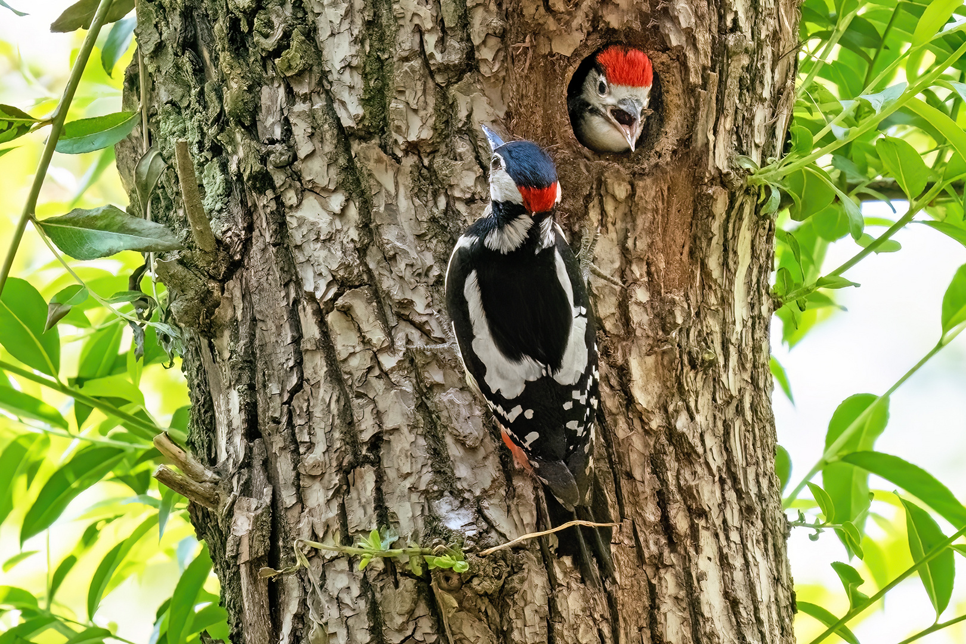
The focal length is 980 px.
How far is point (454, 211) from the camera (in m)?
0.512
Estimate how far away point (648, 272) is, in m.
0.515
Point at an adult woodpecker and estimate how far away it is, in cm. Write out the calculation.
Position in the image: (528, 321)
Endpoints: (493, 132), (568, 509)
Size in pixels = sqrt((568 - 493)**2 + (509 - 132)**2) = 384 px
Real size ~ 19.7 cm
Distance = focal length * real size / size in pixels = 980 * 19.7 / 384 = 50.3 cm
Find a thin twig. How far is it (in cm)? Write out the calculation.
Position in the image: (546, 533)
Endpoints: (479, 553), (619, 523)
Size in pixels = sqrt((619 - 479)**2 + (553 - 523)**2) = 143 px
Real size ~ 6.9 cm
Distance = focal length * real size / size in pixels = 980 * 6.9 / 143 = 47.3 cm
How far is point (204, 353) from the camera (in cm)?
55.5
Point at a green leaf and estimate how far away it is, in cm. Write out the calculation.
Position in the image: (107, 233)
Endpoints: (37, 224), (177, 240)
Size in pixels = sqrt((177 - 37)**2 + (240 - 224)**2) = 141 px
Real size ~ 6.7 cm
Distance = focal length * real size / size in pixels = 980 * 6.7 / 141 = 46.6 cm
